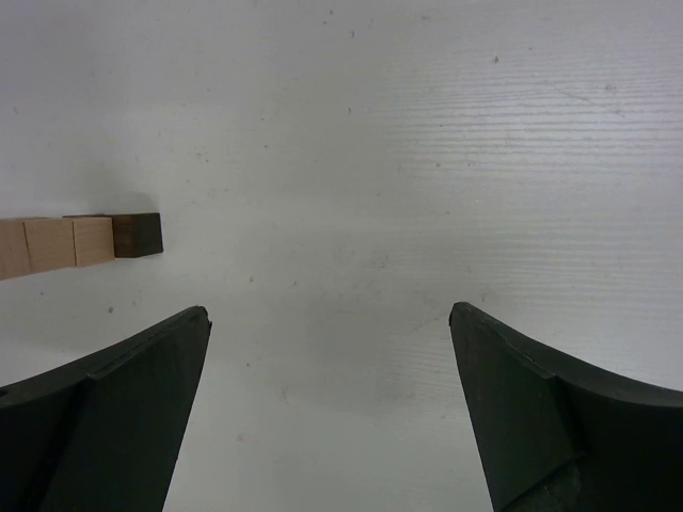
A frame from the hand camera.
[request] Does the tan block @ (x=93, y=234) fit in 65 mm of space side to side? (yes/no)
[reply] Yes.
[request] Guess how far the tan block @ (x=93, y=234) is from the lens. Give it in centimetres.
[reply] 26.7 cm.
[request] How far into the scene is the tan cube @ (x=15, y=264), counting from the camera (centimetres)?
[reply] 22.5 cm.
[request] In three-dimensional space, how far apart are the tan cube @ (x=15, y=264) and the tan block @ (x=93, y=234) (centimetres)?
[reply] 4.9 cm.
